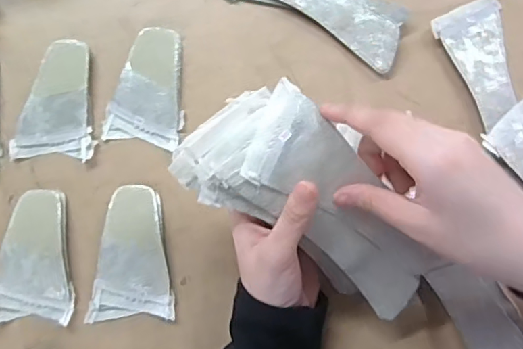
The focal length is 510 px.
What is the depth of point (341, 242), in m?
0.32
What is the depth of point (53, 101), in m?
0.41
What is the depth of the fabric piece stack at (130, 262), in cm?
38.9
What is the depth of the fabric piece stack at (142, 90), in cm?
41.8
